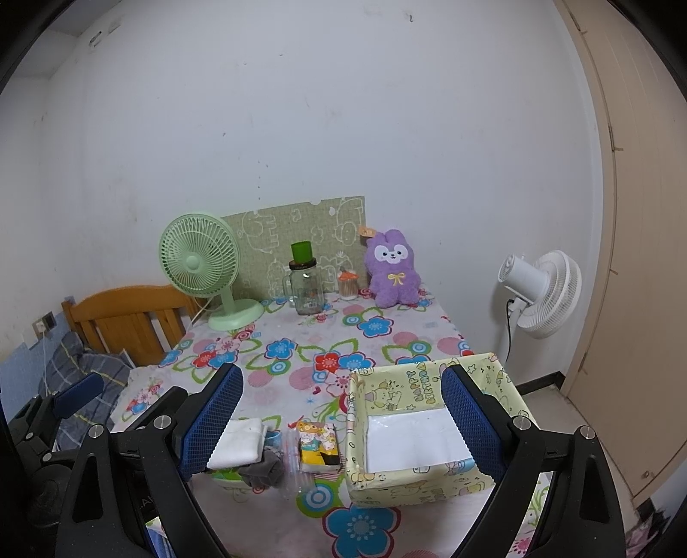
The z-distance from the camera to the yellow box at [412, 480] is 18 cm.
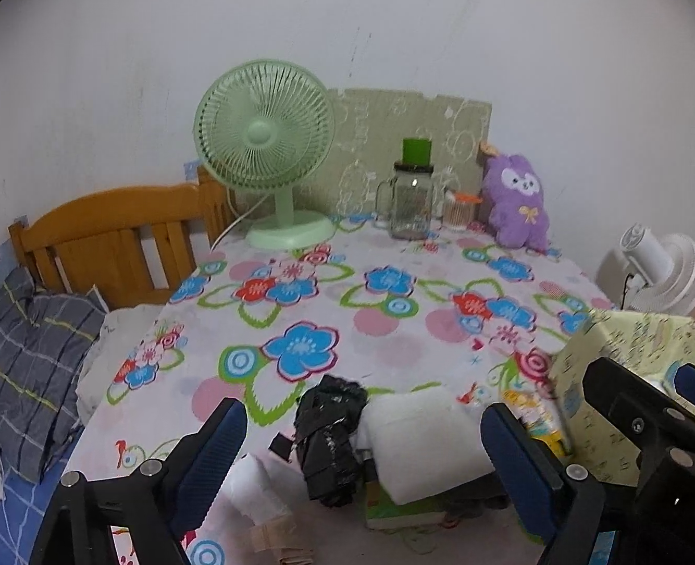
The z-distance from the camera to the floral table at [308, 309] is 40 cm.
